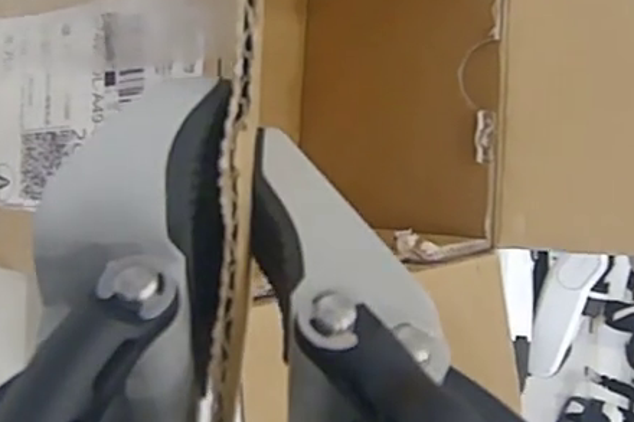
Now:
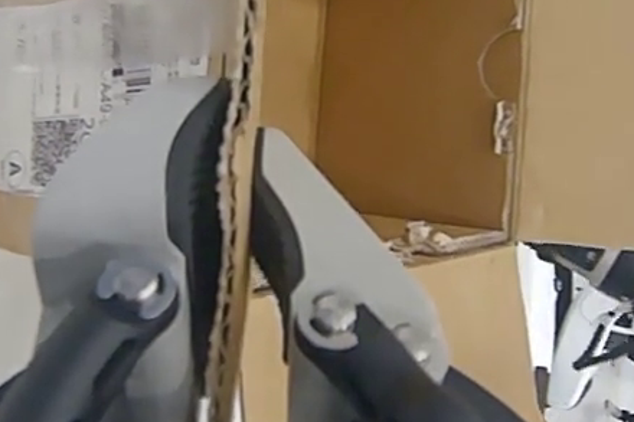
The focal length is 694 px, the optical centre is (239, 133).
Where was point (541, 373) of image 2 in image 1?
[520, 344]
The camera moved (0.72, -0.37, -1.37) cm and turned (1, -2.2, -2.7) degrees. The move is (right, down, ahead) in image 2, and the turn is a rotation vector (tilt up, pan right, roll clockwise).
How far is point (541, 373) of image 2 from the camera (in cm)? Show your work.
Match in image 1: (520, 344)
Lens distortion: small
Without the rotation = (520, 344) rotated by (-1, 2.2, 2.7) degrees = (542, 375)
Parallax in y = 375 − 373 = 2 px, too small to triangulate
Depth ≈ 217.8 cm
